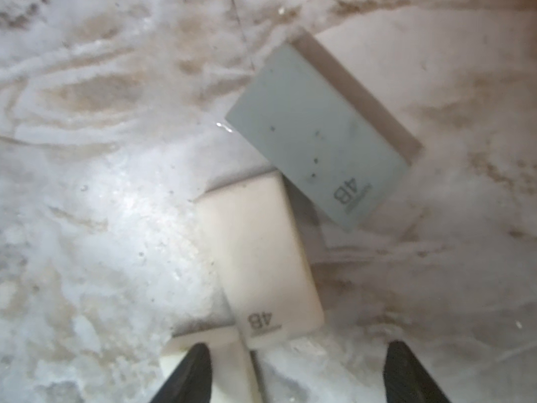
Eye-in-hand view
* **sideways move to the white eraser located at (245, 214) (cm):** left: 1.5
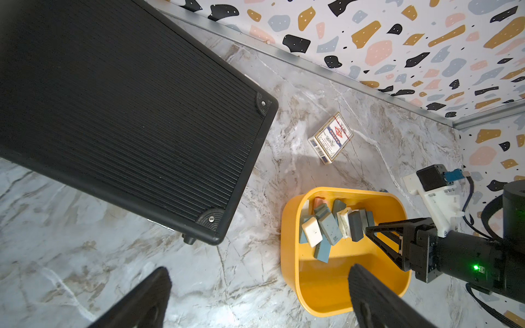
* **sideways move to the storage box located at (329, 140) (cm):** right: 13.1
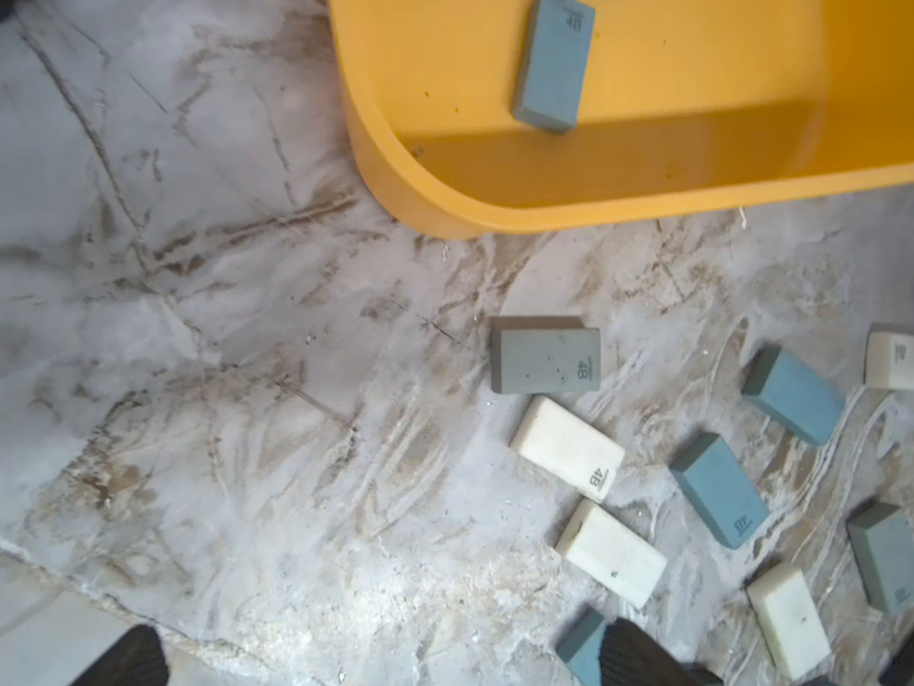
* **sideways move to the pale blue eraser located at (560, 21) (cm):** right: 6.8
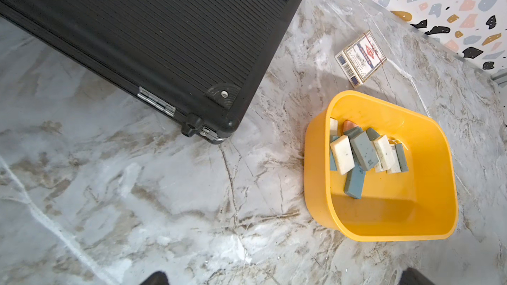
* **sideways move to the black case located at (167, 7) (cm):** left: 10.1
